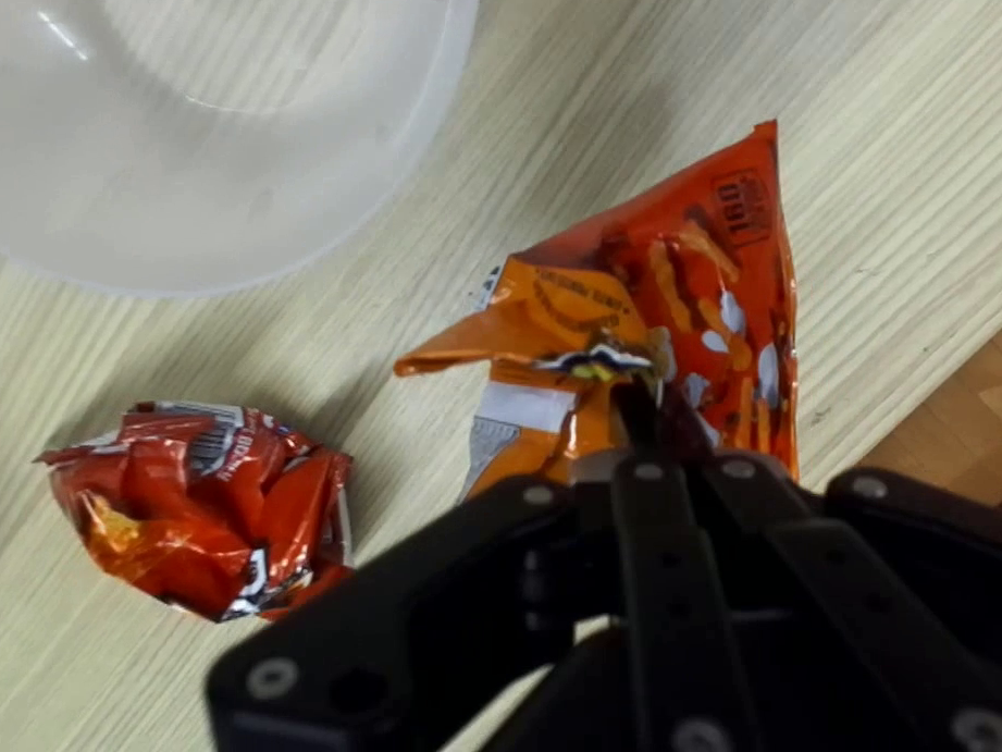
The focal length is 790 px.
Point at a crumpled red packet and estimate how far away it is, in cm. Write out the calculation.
Location: (198, 507)
Opposite edges: (64, 510), (348, 514)
Size in pixels = sqrt((348 - 64)**2 + (514 - 510)**2) = 284 px
Actual size ~ 10.9 cm
Distance from the camera = focal length * actual size / size in pixels = 790 * 10.9 / 284 = 30.3 cm
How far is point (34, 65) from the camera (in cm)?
28.7
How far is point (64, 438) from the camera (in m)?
0.364
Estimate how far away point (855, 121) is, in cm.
29.4
